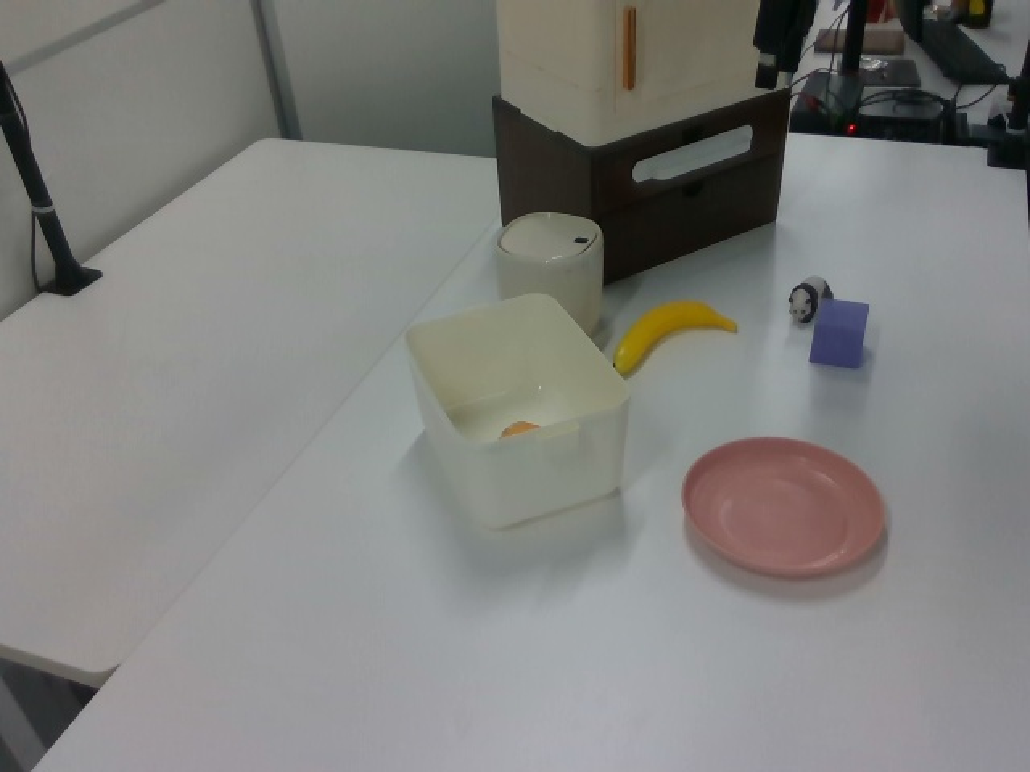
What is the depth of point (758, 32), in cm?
98.9
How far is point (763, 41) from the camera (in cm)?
99.2
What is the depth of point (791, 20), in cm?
100.4
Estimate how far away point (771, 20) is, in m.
0.979
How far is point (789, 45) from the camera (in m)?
1.091
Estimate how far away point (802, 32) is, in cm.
107.7
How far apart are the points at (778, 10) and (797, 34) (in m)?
0.122
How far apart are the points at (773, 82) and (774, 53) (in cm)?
3.1
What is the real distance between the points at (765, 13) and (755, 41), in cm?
2.7
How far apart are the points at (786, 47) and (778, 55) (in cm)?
9.3
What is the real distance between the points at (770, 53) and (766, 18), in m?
0.038
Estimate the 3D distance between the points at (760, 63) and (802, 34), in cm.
10.2
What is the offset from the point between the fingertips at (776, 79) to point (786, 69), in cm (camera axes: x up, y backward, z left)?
2.1, -3.2, -1.9
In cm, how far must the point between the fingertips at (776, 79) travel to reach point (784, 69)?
4.3
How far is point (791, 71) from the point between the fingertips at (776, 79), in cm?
4.3
